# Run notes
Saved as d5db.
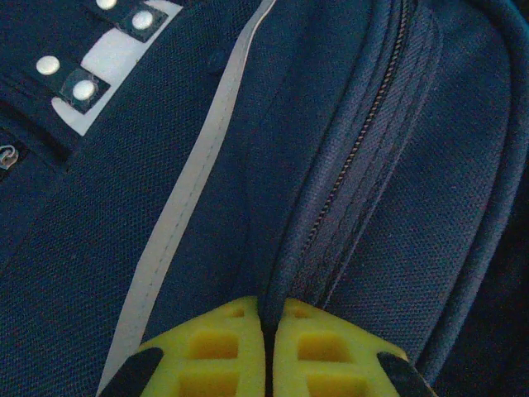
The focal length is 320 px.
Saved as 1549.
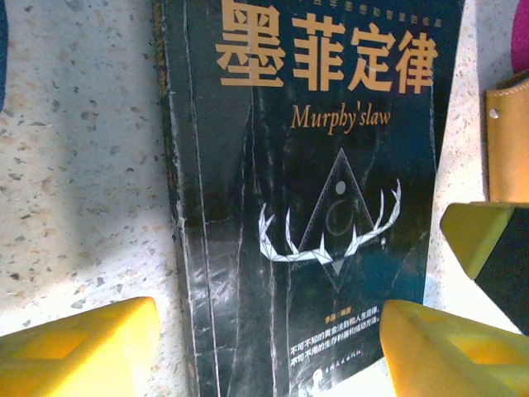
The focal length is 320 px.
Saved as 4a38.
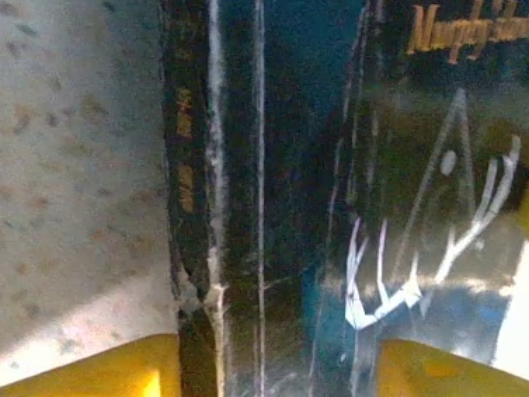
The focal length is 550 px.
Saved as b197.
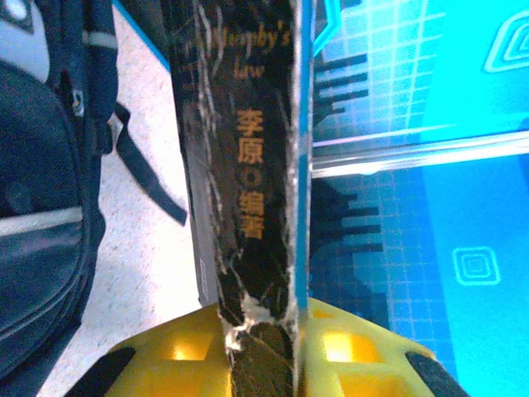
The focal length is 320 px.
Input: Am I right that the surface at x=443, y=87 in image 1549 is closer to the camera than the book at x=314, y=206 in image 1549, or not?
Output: No.
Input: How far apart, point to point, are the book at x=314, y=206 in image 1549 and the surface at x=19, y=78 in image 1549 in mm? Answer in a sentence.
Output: My estimate is 110 mm.
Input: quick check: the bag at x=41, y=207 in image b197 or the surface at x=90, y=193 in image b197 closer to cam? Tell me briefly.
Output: The bag at x=41, y=207 in image b197, I think.
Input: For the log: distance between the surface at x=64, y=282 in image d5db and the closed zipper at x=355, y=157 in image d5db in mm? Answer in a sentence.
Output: It comes to 116 mm.
